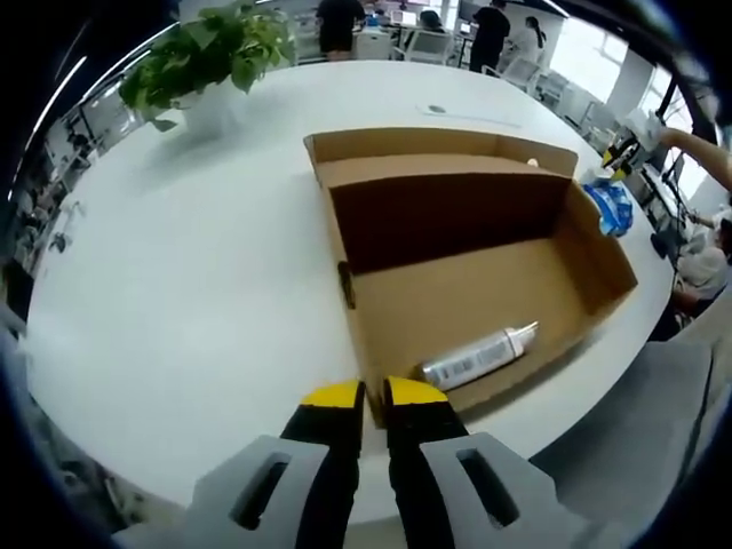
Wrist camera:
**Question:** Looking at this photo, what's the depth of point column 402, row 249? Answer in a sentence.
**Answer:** Point column 402, row 249 is at a depth of 23.4 centimeters.

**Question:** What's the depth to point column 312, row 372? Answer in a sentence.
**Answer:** The distance between the lens and point column 312, row 372 is 18.2 centimeters.

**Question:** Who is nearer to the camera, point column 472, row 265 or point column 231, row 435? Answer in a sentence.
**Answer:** Measured from the camera, the closer of point column 472, row 265 and point column 231, row 435 is point column 231, row 435.

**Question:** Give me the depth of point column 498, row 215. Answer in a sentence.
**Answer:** The image puts point column 498, row 215 at a depth of 23.2 centimeters.

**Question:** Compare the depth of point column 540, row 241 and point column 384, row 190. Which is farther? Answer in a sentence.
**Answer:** Of point column 540, row 241 and point column 384, row 190, the more distant from the viewpoint is point column 540, row 241.

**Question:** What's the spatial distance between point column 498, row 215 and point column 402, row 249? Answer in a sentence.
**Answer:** The direct distance between point column 498, row 215 and point column 402, row 249 works out to 11.3 centimeters.

